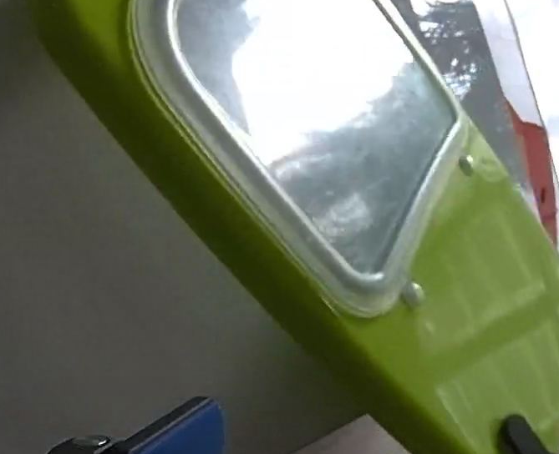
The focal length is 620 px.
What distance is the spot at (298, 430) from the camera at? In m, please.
Along the camera's viewing axis, the spot at (298, 430) is 0.256 m out.
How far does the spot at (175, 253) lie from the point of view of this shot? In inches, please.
The camera is separated from the spot at (175, 253) by 9.5 in.
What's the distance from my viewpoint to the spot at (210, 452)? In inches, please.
The depth of the spot at (210, 452) is 5.0 in.
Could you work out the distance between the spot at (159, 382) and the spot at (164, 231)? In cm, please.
The distance from the spot at (159, 382) to the spot at (164, 231) is 5.7 cm.
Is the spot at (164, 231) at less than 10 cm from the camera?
no
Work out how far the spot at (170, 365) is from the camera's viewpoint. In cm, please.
The camera is separated from the spot at (170, 365) by 22.7 cm.
